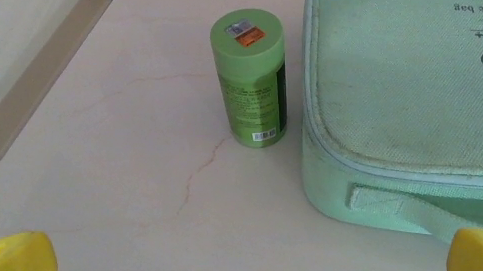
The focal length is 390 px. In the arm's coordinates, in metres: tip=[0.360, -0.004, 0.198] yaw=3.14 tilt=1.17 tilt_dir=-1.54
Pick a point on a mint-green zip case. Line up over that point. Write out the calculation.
Mint-green zip case: at (433, 49)
Spot straight below the gripper: below the image
Gap right in the image ~ 0.118 m
Gap up in the image ~ 0.164 m
Image right, in the arm's axes = (cos(yaw), sin(yaw)) = (cos(3.14), sin(3.14)) = (-1.000, 0.002)
Image up, in the arm's axes = (-sin(yaw), cos(yaw)) = (-0.002, -1.000)
Move = gap right * image right + gap up * image up = 0.118 * (-1.000, 0.002) + 0.164 * (-0.002, -1.000) = (-0.118, -0.164) m
Goal = tip + move = (0.360, -0.004) + (-0.118, -0.164) = (0.242, -0.168) m
Length of the move = sqrt((-0.118)**2 + (-0.164)**2) = 0.202 m
Already lined up (within 0.02 m)? 0.202 >= 0.02, so no
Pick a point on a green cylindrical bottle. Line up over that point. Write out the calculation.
Green cylindrical bottle: at (248, 42)
Spot straight below the gripper: below the image
Gap right in the image ~ -0.004 m
Gap up in the image ~ 0.164 m
Image right, in the arm's axes = (cos(yaw), sin(yaw)) = (cos(3.14), sin(3.14)) = (-1.000, 0.002)
Image up, in the arm's axes = (-sin(yaw), cos(yaw)) = (-0.002, -1.000)
Move = gap right * image right + gap up * image up = -0.004 * (-1.000, 0.002) + 0.164 * (-0.002, -1.000) = (0.004, -0.164) m
Goal = tip + move = (0.360, -0.004) + (0.004, -0.164) = (0.364, -0.168) m
Length of the move = sqrt(0.004**2 + (-0.164)**2) = 0.164 m
Already lined up (within 0.02 m)? 0.164 >= 0.02, so no
